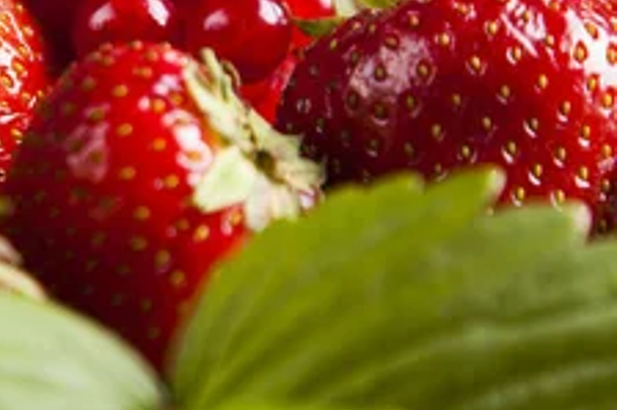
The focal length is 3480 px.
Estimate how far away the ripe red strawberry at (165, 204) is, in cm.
29.3
